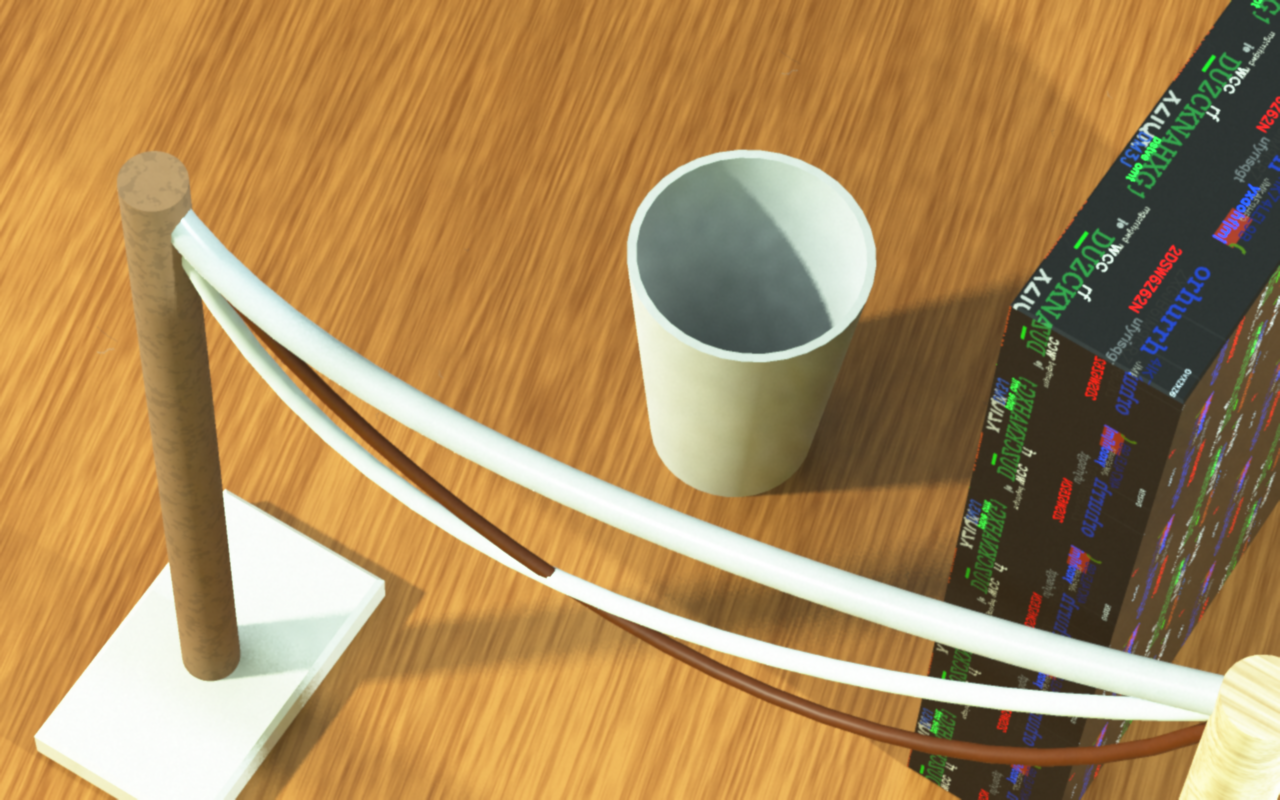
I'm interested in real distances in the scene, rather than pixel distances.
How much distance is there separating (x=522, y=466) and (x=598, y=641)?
0.283m

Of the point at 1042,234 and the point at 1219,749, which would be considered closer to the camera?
the point at 1219,749

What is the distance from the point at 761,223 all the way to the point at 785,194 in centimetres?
1.9

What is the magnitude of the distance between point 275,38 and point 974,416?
0.297 meters

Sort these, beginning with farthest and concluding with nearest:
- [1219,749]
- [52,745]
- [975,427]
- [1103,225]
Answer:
[975,427], [52,745], [1103,225], [1219,749]

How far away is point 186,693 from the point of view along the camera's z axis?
53.44 inches

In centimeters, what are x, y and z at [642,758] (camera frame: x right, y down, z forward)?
(0.1, 12.0, 136.8)

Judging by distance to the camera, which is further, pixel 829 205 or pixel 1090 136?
pixel 1090 136

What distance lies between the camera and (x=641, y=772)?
1366 mm

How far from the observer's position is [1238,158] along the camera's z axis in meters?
1.135

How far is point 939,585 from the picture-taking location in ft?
4.609

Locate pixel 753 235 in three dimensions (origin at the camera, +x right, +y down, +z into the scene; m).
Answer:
(0.039, -0.056, 1.386)

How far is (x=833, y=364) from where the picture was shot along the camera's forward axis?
1.347 m

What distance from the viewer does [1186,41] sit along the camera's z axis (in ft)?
4.995

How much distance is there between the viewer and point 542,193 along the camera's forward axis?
1478 mm

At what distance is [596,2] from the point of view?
4.991ft

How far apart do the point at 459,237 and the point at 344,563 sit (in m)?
0.146
